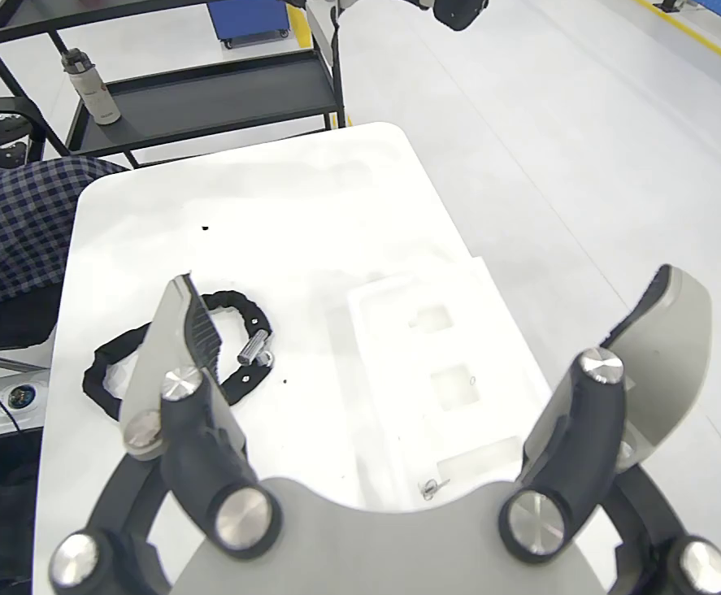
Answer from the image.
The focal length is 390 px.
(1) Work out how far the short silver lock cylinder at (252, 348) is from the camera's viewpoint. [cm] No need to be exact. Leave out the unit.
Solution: 50
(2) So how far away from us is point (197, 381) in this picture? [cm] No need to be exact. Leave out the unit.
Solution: 9
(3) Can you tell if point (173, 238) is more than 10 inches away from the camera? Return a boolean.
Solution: True
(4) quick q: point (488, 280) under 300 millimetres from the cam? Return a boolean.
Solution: False
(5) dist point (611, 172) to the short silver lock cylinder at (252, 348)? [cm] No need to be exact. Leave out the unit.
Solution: 161
